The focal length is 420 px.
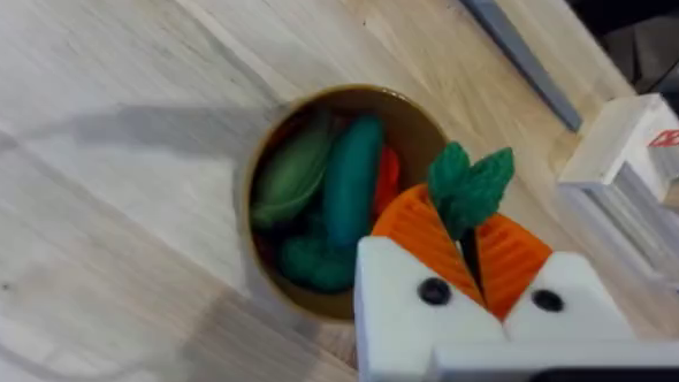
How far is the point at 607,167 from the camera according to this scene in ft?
1.253

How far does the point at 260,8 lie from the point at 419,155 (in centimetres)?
16.4

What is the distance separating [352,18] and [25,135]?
9.72 inches

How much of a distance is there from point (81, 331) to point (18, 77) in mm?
168

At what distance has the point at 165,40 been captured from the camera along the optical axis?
0.294 meters

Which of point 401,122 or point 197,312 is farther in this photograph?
point 197,312

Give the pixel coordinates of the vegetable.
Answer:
[470, 188]

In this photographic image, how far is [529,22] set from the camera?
1.339 ft

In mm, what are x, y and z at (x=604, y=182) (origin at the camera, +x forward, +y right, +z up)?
(376, 239, 8)

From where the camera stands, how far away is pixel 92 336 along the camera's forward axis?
11.09 inches

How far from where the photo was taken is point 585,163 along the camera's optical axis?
1.332ft

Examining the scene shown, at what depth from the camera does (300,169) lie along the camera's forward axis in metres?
0.244

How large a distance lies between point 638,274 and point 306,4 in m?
0.452

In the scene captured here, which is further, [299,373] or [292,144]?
[299,373]

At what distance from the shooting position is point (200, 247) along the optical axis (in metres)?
0.304

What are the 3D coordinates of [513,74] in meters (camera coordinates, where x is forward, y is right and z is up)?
(0.402, 0.167, 0.112)

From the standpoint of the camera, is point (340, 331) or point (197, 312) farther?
point (340, 331)

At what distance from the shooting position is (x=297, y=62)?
1.075ft
